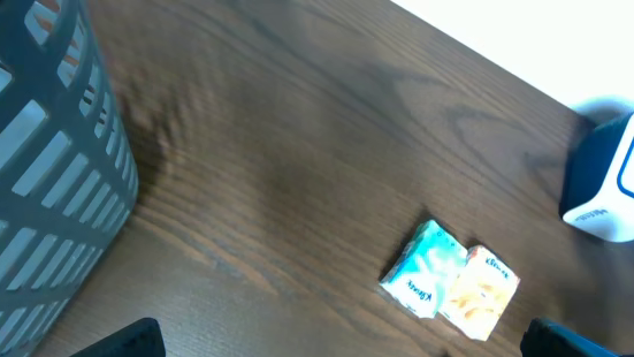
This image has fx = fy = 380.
**is the packet near (425, 271) over 20 millimetres wide
Answer yes or no.**
Yes

**If you measured straight from the packet near (425, 271) to the grey slatted basket near (52, 162) with a ruler, what would you get (millimeters)? Write numbers in words.**
Two hundred seventy-four millimetres

**Camera-to-grey slatted basket range (millimeters)? Write numbers in words.**
One hundred eighty-four millimetres

**Give an estimate of the overall length of the packet near (425, 271). (in millimeters) Write numbers in words.**
Seventy-six millimetres

